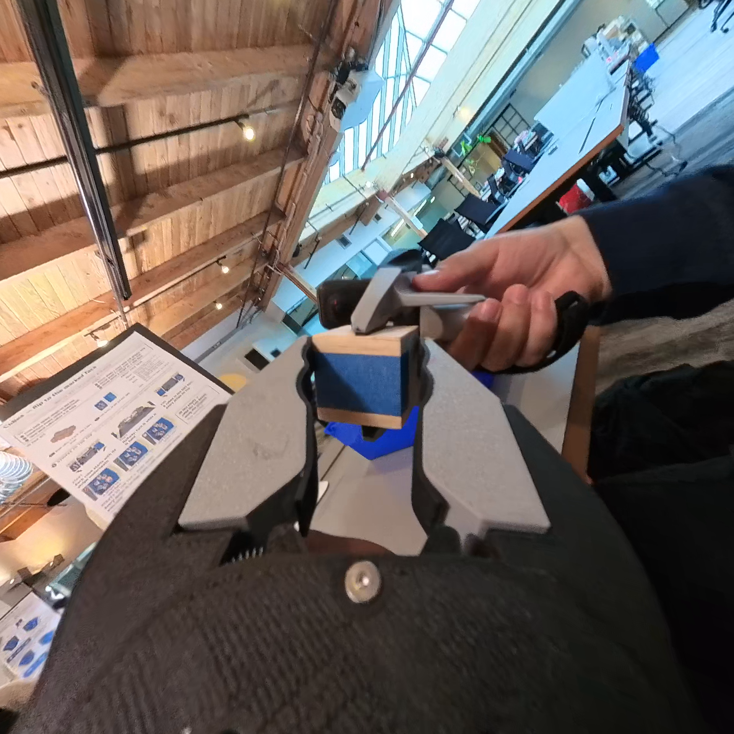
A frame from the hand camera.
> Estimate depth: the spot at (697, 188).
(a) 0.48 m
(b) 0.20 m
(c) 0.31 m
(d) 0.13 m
(b) 0.20 m
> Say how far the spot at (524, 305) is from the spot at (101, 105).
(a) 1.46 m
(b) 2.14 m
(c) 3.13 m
(c) 3.13 m
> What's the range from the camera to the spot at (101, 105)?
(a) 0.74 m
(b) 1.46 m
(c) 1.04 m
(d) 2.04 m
(d) 2.04 m
